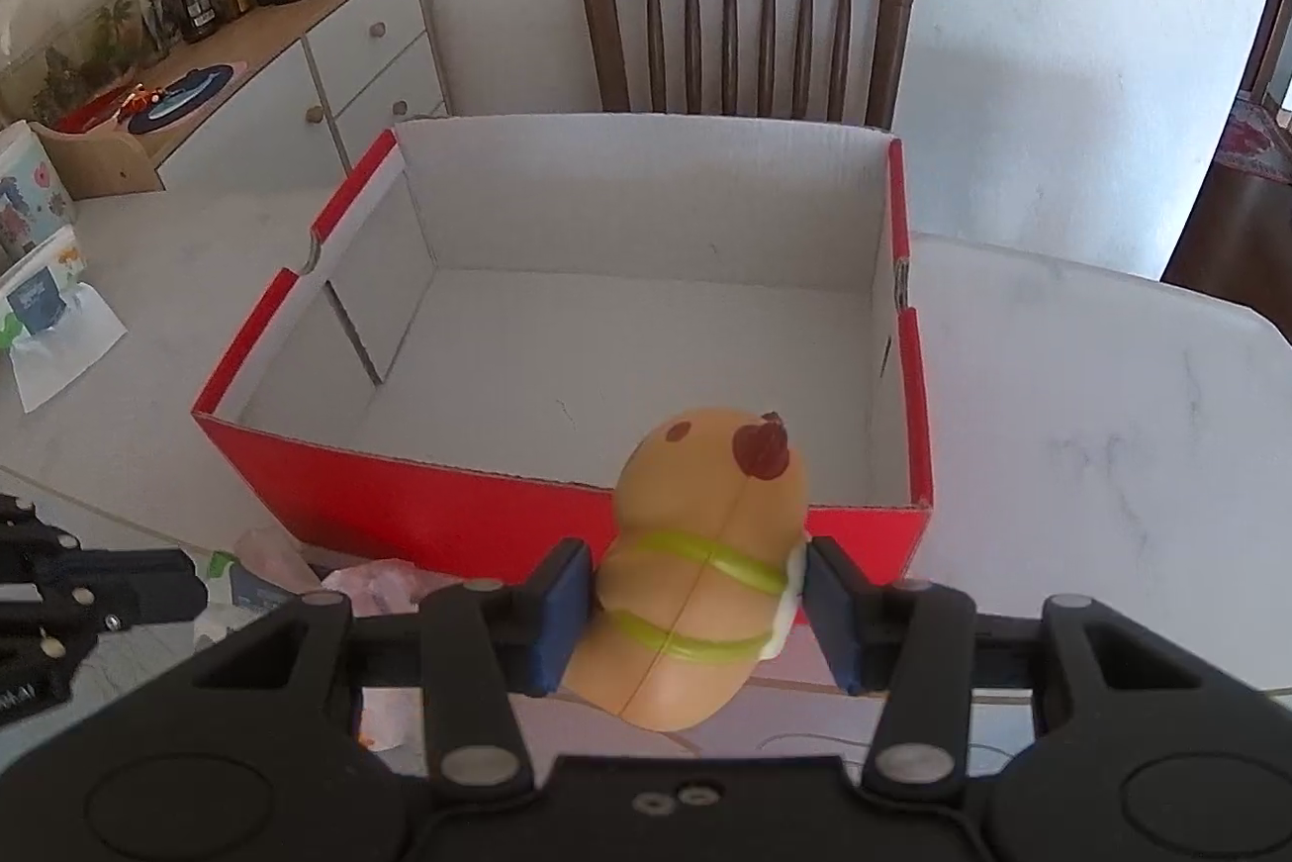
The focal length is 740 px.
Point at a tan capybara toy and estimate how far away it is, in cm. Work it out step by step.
Location: (696, 592)
Endpoints: (612, 545), (798, 595)
Size in pixels = √((798 - 612)² + (595 - 545)²) = 193 px
Physical size ≈ 3.6 cm
Depth = focal length · physical size / size in pixels = 740 · 3.6 / 193 = 13.8 cm
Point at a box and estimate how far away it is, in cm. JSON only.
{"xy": [509, 297], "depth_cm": 43.1}
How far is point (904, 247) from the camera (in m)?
0.29
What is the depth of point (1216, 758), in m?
0.05
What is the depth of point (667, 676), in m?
0.13
